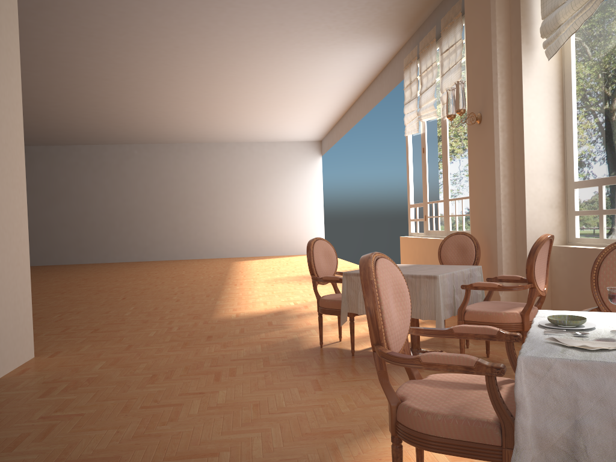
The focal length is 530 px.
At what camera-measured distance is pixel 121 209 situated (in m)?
18.1

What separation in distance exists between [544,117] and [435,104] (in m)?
3.09

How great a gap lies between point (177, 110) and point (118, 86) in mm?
2419

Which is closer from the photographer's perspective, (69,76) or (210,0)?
(210,0)

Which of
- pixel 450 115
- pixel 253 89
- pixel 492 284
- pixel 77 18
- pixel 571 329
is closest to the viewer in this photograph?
pixel 571 329

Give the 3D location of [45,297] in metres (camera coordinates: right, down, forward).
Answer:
(-4.34, 0.99, 8.82)

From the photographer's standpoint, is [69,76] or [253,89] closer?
[69,76]

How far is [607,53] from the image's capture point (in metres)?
3.86

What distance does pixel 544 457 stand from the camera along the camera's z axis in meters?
1.40

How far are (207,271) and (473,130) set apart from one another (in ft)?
29.9

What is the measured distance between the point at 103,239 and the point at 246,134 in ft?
20.0

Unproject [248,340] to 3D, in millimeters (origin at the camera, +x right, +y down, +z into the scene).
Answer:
(-552, 948, 4922)

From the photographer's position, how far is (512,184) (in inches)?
180

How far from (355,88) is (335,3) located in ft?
15.2

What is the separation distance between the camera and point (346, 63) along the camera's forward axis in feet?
32.3

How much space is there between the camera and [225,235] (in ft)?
60.8

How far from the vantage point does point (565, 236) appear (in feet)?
14.5

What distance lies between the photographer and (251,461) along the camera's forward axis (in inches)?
93.6

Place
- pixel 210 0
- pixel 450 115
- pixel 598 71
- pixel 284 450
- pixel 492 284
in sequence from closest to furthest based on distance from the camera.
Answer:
pixel 284 450 → pixel 492 284 → pixel 598 71 → pixel 450 115 → pixel 210 0

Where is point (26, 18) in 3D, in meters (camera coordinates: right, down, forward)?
(-3.85, -2.99, 7.31)

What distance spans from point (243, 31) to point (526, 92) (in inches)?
197

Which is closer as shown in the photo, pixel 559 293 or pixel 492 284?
pixel 492 284

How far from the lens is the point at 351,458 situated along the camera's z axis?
236cm
